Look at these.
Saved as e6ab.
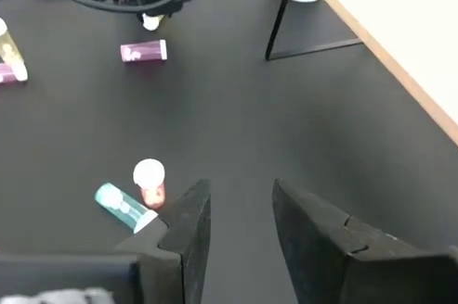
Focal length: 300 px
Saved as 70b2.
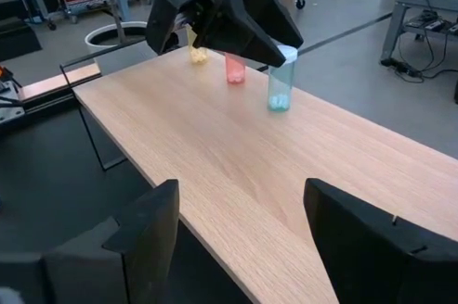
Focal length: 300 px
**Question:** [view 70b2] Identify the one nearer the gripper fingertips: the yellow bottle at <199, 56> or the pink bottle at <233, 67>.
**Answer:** the pink bottle

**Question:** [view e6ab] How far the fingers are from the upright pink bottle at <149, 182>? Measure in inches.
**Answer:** 6.9 inches

